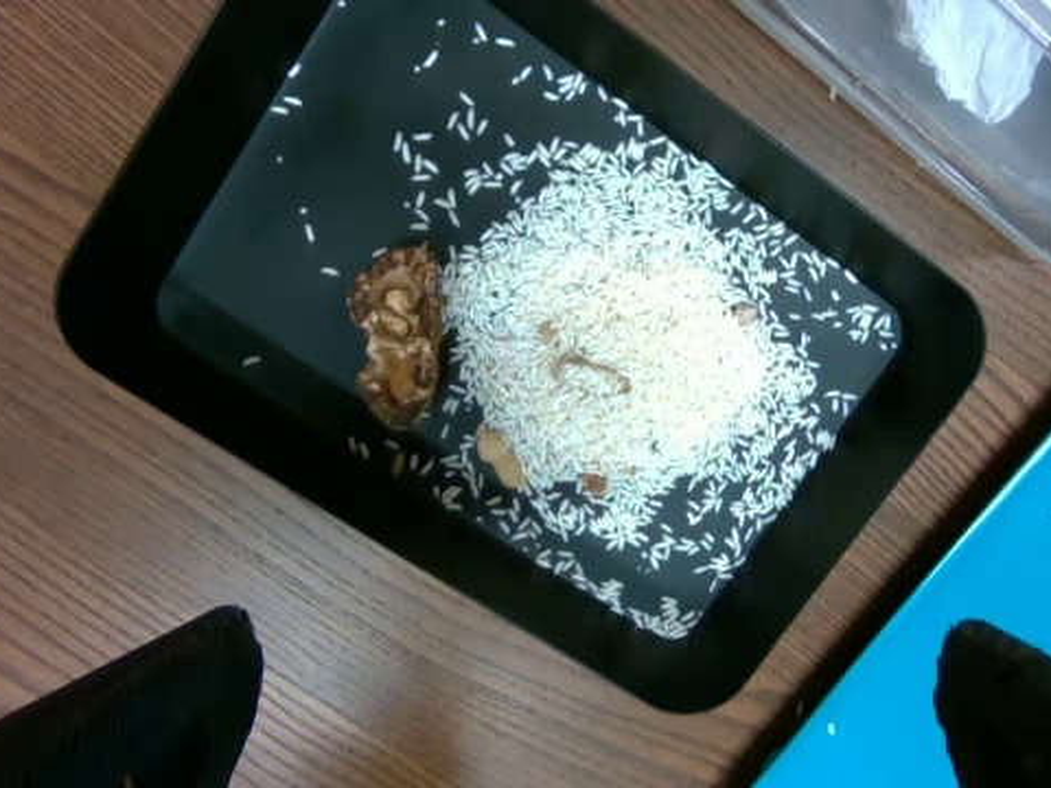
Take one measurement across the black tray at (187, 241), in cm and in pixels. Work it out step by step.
Physical span: about 26.8 cm
Edges: (175, 83), (874, 510)
Span in the image = sqrt((874 - 175)^2 + (510 - 83)^2) = 819 px
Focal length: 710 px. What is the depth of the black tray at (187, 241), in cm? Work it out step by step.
Depth = focal length * physical span / span in the image = 710 * 26.8 / 819 = 23.2 cm
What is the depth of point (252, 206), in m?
0.26
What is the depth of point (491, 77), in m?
0.25
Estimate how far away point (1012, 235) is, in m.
0.27
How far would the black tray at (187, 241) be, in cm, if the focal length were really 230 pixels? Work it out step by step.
Depth = focal length * physical span / span in the image = 230 * 26.8 / 819 = 7.5 cm
